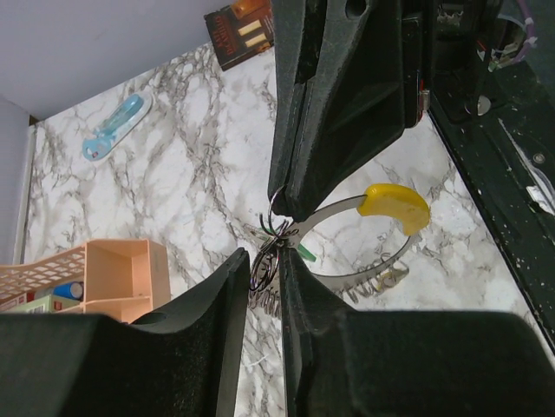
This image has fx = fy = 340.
Input: Looking at the gripper, is the green-tagged key @ (308, 252) off to its left or its right?
Output: Right.
Input: How much distance separates the camera from the green-tagged key @ (308, 252)? I need it in inches.
Output: Approx. 17.2 inches.
